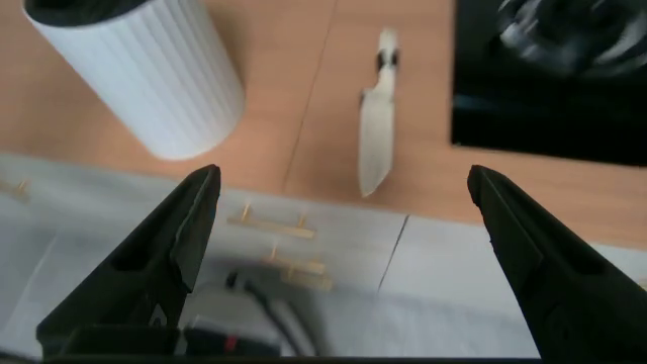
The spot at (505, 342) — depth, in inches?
40.3 inches
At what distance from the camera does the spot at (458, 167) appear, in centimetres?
40.9 centimetres
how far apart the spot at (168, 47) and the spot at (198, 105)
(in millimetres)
83 millimetres
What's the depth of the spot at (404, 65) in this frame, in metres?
0.481 metres
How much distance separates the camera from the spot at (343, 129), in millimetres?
440 millimetres
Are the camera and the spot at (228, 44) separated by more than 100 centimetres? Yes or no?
No
